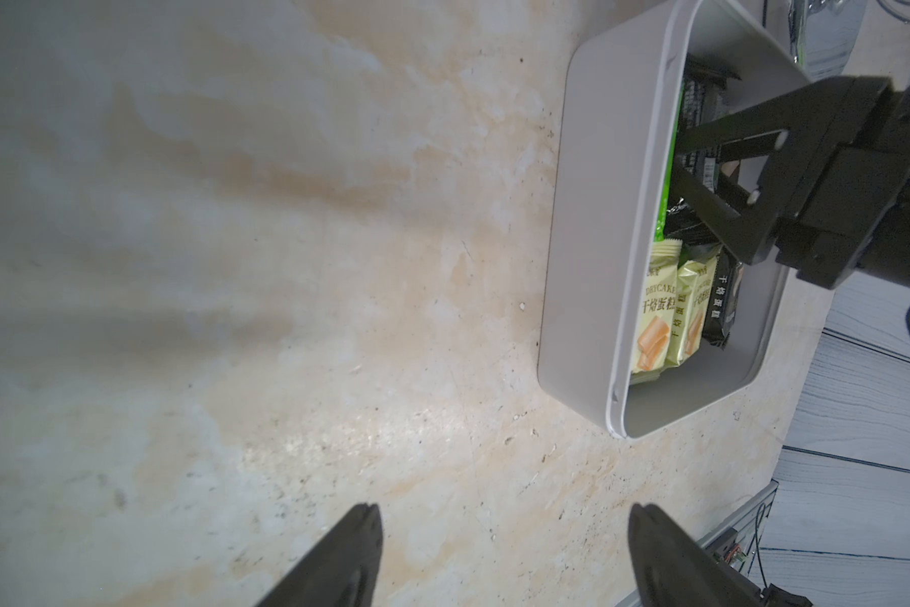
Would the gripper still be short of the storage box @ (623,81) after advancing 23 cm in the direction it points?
no

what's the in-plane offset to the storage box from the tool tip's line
5.4 cm to the right, 10.6 cm up

